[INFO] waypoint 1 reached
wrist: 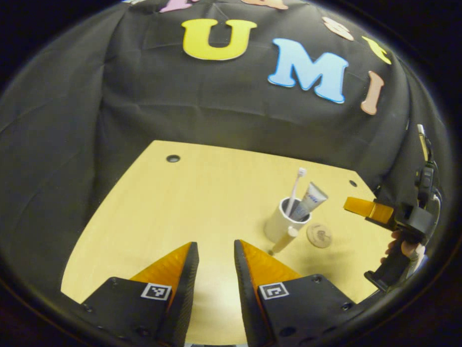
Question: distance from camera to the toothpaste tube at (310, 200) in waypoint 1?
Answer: approx. 0.294 metres

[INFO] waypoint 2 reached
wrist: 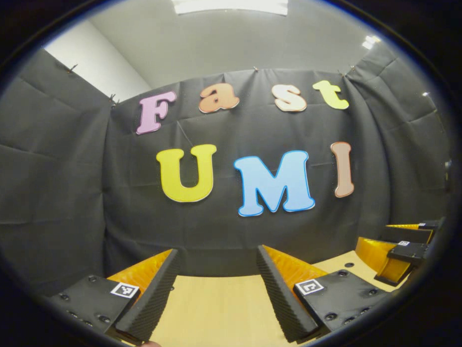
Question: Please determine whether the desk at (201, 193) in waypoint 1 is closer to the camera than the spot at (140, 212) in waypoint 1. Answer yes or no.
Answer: no

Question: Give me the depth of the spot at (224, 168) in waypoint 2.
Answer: approx. 0.940 metres

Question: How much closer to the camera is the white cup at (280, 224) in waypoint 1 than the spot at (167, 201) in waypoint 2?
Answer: 0.562 metres

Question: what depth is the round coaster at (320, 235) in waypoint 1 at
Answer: approx. 0.393 metres

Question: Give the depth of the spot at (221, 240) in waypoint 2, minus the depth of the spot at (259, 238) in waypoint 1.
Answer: 0.488 metres

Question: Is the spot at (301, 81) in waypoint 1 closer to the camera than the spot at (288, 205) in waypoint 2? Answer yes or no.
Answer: yes

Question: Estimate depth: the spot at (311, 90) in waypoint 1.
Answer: approx. 0.589 metres

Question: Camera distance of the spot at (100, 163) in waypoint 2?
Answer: approx. 0.877 metres

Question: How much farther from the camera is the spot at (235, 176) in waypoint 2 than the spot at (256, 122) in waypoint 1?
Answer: 0.189 metres

